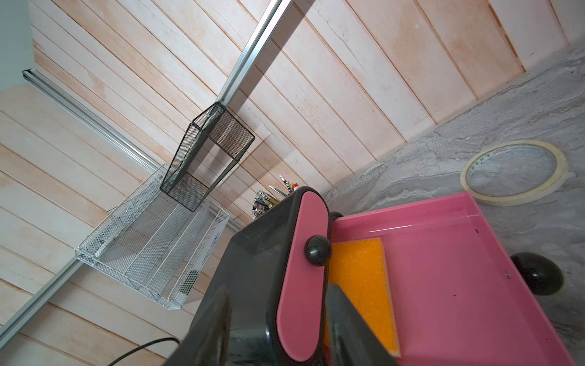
[request] Determine the axial distance between the fingertips and the tape roll at pixel (512, 200).
A) 144 millimetres
B) 66 millimetres
[reply] A)
[request] Q: lateral offset of the orange sponge at pixel (364, 285) from the end effector's fingertips.
A) 95 millimetres right
B) 95 millimetres left
[reply] A)
[request] how much do we shift the wrist sideways to center the fingers on the pink drawer at pixel (443, 285)
A) 167 millimetres right
B) 167 millimetres left
[reply] A)
